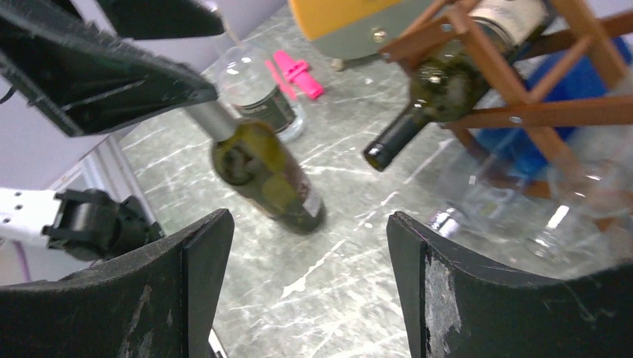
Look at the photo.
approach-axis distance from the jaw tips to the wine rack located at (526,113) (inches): 5
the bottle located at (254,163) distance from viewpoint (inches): 12
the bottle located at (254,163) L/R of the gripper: left
